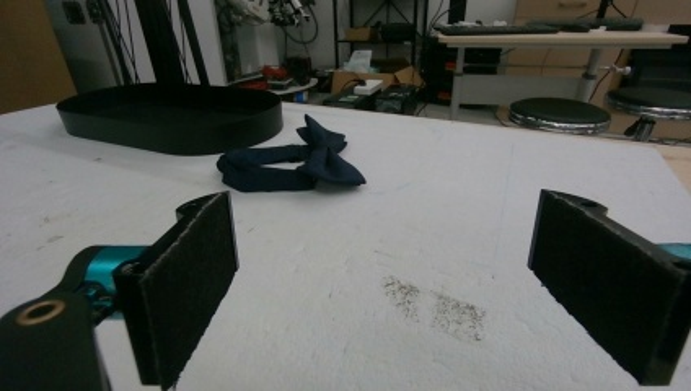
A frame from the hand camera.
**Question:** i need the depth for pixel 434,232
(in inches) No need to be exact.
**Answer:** 9 inches.

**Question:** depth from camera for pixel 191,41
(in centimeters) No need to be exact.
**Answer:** 44 centimeters.

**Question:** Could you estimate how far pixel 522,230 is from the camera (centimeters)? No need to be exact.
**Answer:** 22 centimeters.

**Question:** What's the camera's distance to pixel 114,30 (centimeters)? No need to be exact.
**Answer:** 139 centimeters.

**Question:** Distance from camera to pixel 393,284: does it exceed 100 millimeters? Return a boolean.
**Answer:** True

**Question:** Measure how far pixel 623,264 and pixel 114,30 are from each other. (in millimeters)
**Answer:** 1765 millimeters.

